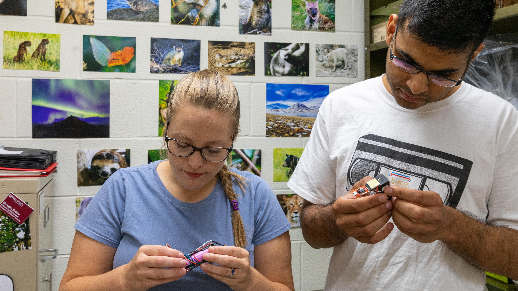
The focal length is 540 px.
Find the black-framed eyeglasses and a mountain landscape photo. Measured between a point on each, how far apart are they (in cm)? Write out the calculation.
Black-framed eyeglasses: pixel (418, 69), depth ≈ 102.1 cm
Mountain landscape photo: pixel (70, 108), depth ≈ 163.1 cm
Gap across the image ≈ 88.1 cm
Depth gap = 163.1 - 102.1 = 61.0 cm
Total distance = √(gap across the image² + depth gap²) = √(88.1² + 61.0²) = 107.2 cm
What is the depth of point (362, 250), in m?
1.123
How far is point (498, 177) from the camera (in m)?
1.088
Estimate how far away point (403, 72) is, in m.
1.051
